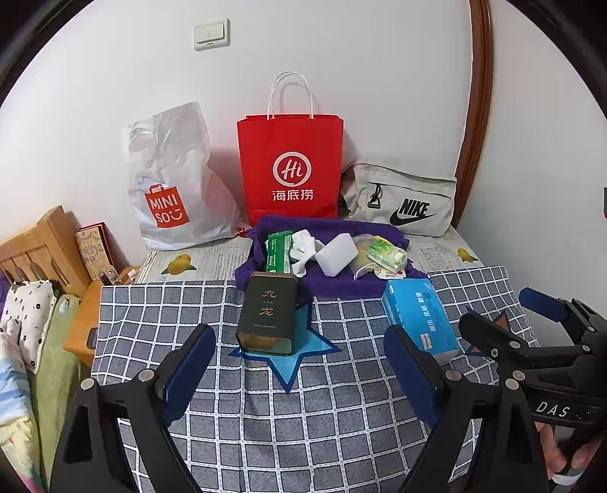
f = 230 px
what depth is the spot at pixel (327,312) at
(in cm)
40.0

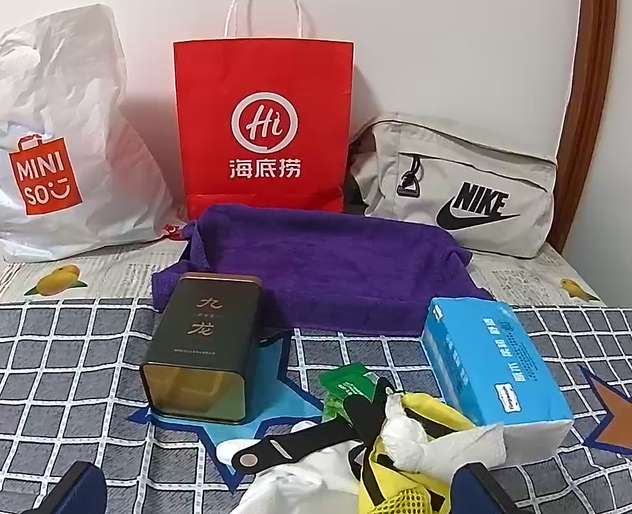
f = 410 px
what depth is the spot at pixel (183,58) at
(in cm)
46.7

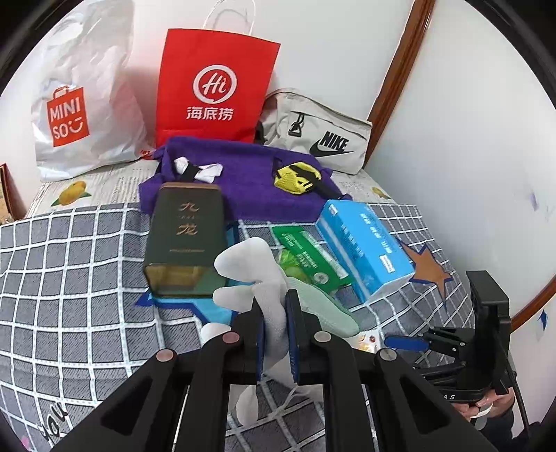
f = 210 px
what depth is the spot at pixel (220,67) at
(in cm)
29.6

